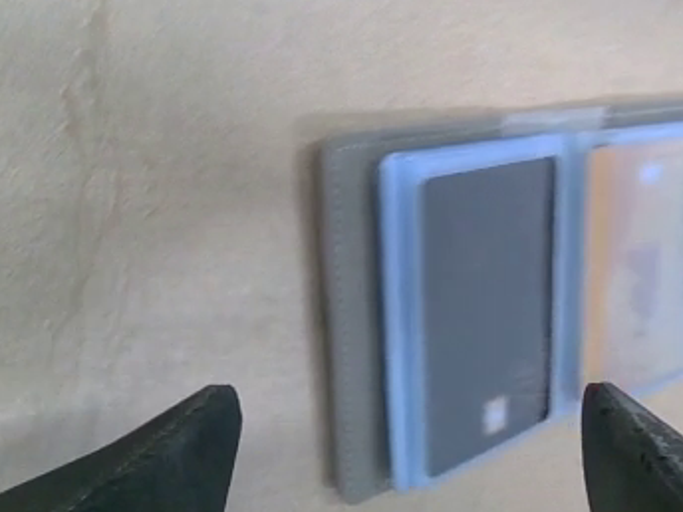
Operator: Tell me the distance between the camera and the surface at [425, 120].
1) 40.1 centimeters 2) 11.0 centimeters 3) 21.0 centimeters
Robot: 3)
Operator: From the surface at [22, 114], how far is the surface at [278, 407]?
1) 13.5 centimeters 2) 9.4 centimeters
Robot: 2)
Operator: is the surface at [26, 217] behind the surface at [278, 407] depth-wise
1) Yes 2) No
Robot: 2)
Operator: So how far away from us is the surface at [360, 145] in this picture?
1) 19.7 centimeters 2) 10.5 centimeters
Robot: 1)
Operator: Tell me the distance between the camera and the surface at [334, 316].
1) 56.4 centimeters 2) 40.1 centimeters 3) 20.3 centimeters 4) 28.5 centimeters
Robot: 3)
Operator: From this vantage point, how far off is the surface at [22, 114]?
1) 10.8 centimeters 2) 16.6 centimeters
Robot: 2)
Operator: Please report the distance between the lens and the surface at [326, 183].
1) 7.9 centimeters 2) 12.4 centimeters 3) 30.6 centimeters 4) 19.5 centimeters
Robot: 4)
